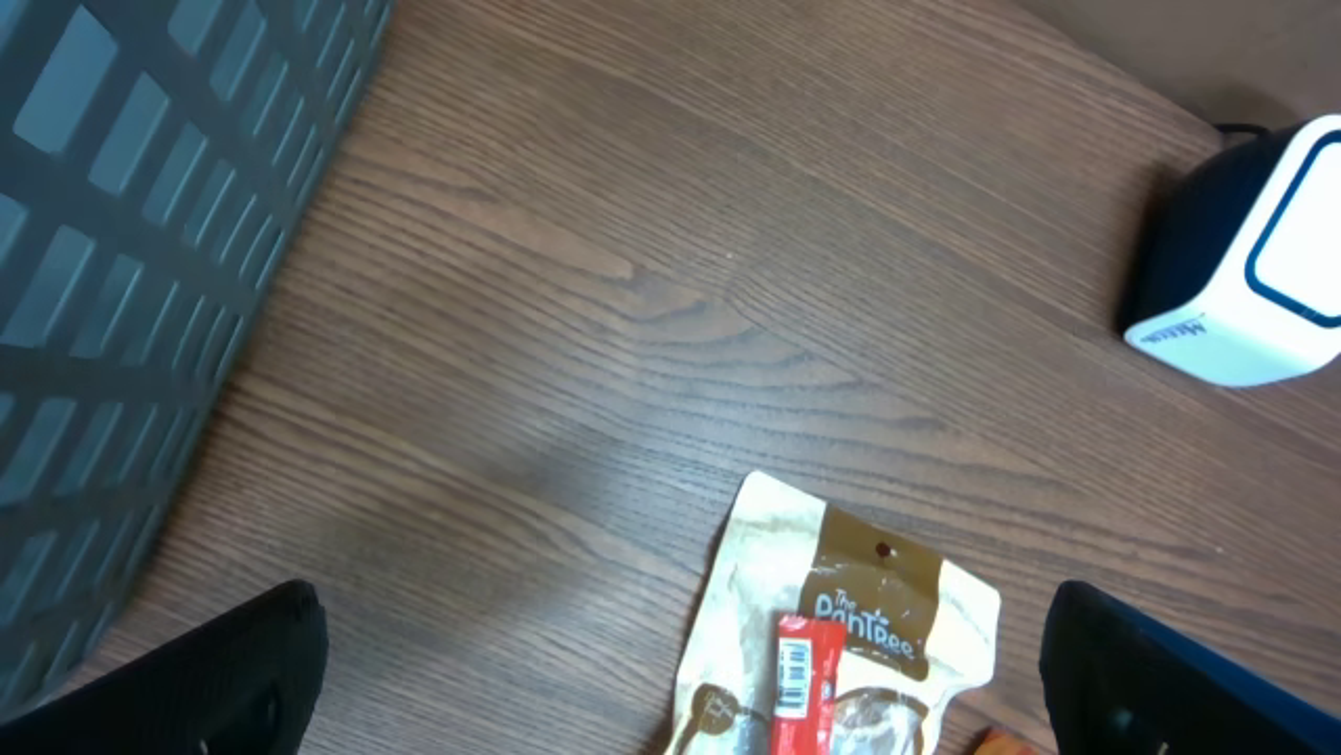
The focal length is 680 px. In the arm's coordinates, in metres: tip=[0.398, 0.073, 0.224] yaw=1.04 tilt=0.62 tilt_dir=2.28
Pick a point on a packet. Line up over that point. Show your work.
Packet: at (807, 563)
Spot straight below the gripper: (556, 509)
Error right in the image ≈ 0.118 m
Error up in the image ≈ -0.023 m
Image right, in the arm's axes = (cos(yaw), sin(yaw)) = (cos(1.04), sin(1.04)) = (0.506, 0.862)
Image up, in the arm's axes = (-sin(yaw), cos(yaw)) = (-0.862, 0.506)
Move = error right · image right + error up · image up = 0.118 · (0.506, 0.862) + (-0.023) · (-0.862, 0.506) = (0.080, 0.090) m
Target = tip + move = (0.398, 0.073) + (0.080, 0.090) = (0.478, 0.163) m
Length of the move = √(0.080² + 0.090²) = 0.120 m
Lined up before moving (within 0.02 m)? 0.120 ≥ 0.02, so no
